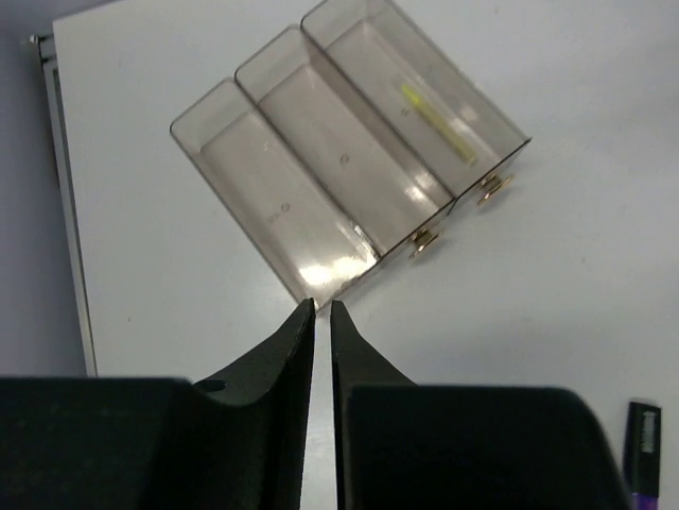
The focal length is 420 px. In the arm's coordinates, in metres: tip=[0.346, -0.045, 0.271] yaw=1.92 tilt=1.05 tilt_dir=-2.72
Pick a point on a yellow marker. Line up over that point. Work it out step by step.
Yellow marker: pixel (428, 112)
Going straight down, the gripper lands at: (366, 319)
Error right in the picture ≈ 0.062 m
Error up in the picture ≈ 0.208 m
Picture right, in the arm's axes = (cos(yaw), sin(yaw)) = (cos(1.92), sin(1.92)) = (-0.342, 0.940)
Picture up, in the arm's axes = (-sin(yaw), cos(yaw)) = (-0.940, -0.342)
Move = error right × picture right + error up × picture up = 0.062 × (-0.342, 0.940) + 0.208 × (-0.940, -0.342) = (-0.217, -0.013) m
Target = tip + move = (0.346, -0.045) + (-0.217, -0.013) = (0.129, -0.058) m
Length of the move = √((-0.217)² + (-0.013)²) = 0.217 m
Already lined up (within 0.02 m)? 0.217 ≥ 0.02, so no
